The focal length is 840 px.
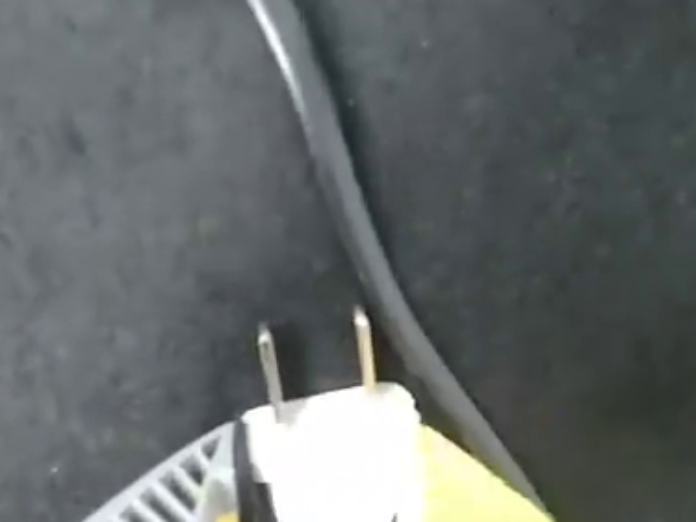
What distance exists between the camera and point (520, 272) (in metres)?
0.126

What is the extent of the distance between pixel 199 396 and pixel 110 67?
0.156ft

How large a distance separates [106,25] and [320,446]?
64mm

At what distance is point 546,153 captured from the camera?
4.82 inches

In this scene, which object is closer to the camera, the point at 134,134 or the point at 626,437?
the point at 134,134

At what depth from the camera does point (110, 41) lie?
0.362 feet

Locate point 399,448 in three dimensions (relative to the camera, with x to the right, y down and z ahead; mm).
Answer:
(8, 28, 122)

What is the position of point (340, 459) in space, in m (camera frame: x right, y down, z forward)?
(-0.001, 0.029, 0.120)

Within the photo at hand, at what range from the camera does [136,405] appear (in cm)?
12.2

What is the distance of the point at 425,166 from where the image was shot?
0.120m

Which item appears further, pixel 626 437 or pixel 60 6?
pixel 626 437

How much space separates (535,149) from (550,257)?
16 mm

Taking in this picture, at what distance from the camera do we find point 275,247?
0.119 meters

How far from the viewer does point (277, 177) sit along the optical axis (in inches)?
4.62

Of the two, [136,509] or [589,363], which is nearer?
[136,509]

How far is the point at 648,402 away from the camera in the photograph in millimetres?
134

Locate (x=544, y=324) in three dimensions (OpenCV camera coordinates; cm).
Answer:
(3.0, 1.0, 12.8)

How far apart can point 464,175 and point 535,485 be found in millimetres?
52

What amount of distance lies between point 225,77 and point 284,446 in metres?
0.052

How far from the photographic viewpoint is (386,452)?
0.398 feet

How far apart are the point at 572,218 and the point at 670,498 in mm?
52
